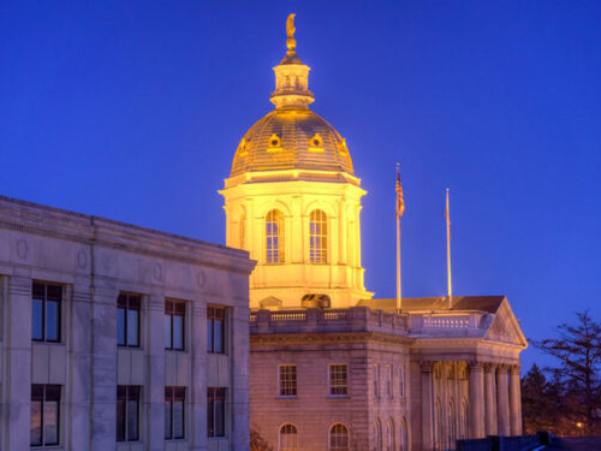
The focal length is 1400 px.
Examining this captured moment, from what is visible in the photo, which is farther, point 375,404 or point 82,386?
point 375,404

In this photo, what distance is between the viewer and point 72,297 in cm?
4637

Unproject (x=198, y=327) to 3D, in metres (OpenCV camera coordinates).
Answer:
(-3.90, 3.92, 53.97)

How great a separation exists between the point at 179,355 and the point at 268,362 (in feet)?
82.1

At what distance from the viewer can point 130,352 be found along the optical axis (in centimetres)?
4970

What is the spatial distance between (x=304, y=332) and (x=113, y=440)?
30000 millimetres

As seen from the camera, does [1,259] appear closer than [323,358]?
Yes

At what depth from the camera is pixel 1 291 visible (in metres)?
43.3

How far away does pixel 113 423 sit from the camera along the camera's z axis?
157 feet

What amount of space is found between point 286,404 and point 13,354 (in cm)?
3485

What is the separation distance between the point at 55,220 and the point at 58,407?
6077mm

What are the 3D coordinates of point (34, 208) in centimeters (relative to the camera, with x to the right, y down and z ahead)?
(-842, -53, 4447)

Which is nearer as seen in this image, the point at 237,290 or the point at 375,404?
the point at 237,290

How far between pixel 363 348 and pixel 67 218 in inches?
1298

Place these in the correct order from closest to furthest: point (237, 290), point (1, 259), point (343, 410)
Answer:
point (1, 259), point (237, 290), point (343, 410)

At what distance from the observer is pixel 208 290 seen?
55.0m

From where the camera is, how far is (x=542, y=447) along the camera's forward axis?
6779 cm

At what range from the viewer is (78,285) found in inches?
1835

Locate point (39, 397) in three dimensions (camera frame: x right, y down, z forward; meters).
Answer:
(-8.33, 5.47, 44.78)

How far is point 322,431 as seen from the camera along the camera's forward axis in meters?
75.9

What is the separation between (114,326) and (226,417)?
9.57 metres

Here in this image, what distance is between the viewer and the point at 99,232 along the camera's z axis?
47.6 m

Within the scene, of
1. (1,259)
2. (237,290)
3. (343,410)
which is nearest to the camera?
(1,259)
